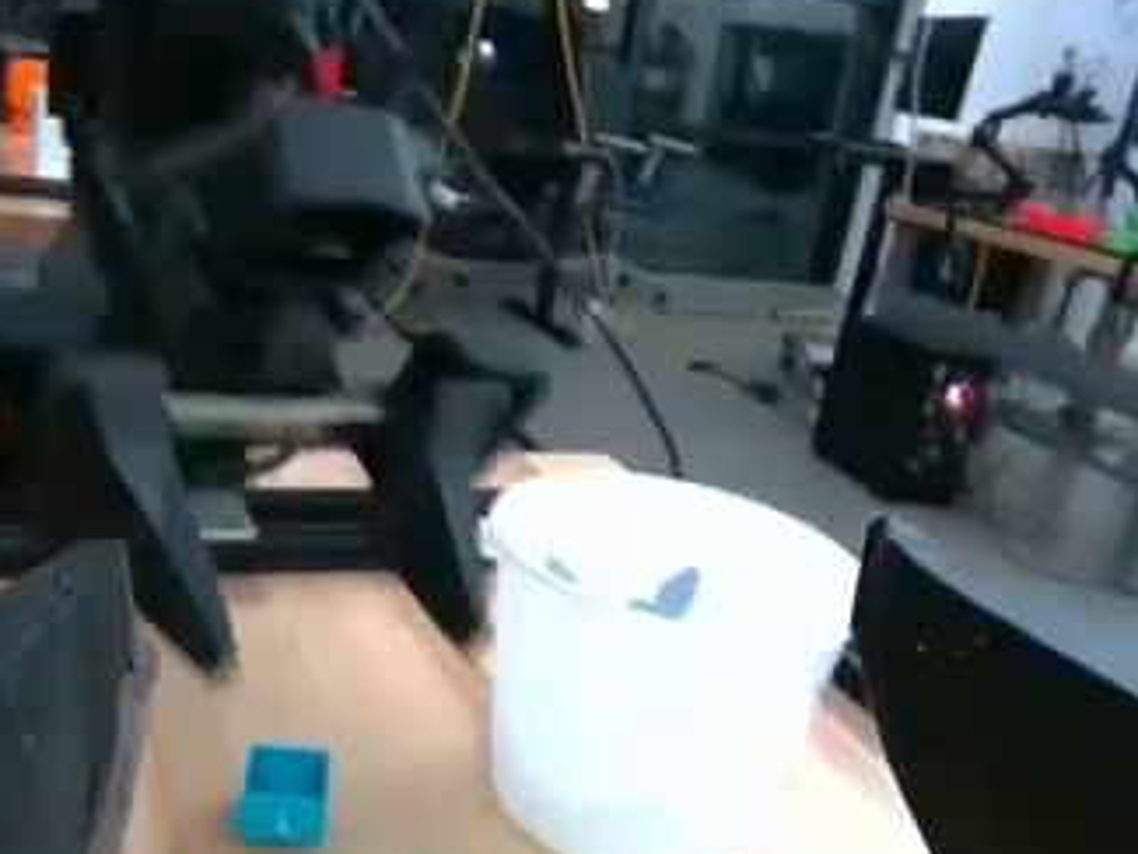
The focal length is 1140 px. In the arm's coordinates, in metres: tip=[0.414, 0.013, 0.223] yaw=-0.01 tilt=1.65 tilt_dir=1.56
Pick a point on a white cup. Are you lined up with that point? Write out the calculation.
White cup: at (656, 670)
Where the gripper would land if lowered vertically: below the image
Gap right in the image ~ 0.090 m
Gap up in the image ~ 0.253 m
Image right, in the arm's axes = (cos(yaw), sin(yaw)) = (cos(-0.01), sin(-0.01)) = (1.000, -0.010)
Image up, in the arm's axes = (-sin(yaw), cos(yaw)) = (0.010, 1.000)
Move = gap right * image right + gap up * image up = 0.090 * (1.000, -0.010) + 0.253 * (0.010, 1.000) = (0.093, 0.252) m
Target = tip + move = (0.414, 0.013) + (0.093, 0.252) = (0.507, 0.265) m
Length of the move = sqrt(0.093**2 + 0.252**2) = 0.269 m
Lined up (within 0.02 m)? 0.269 >= 0.02, so no
